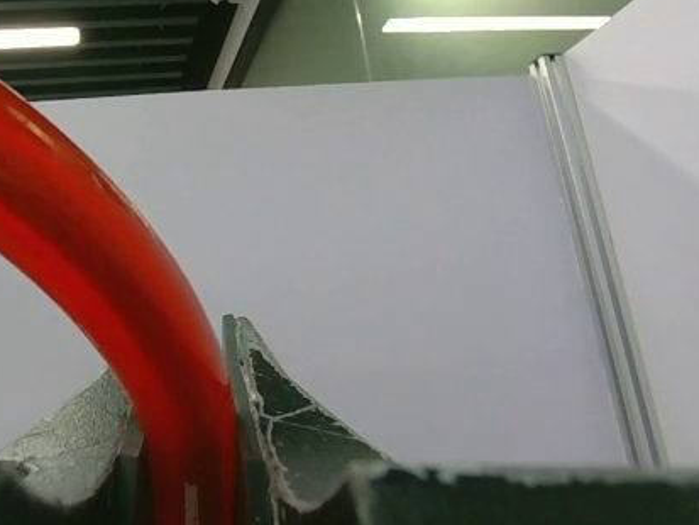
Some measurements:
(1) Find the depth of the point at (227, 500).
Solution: I'd say 9.4 cm.
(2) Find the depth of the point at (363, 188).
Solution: I'd say 89.1 cm.
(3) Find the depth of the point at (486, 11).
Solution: I'd say 153.8 cm.
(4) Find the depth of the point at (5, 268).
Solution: I'd say 73.8 cm.
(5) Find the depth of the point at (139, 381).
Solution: I'd say 8.3 cm.
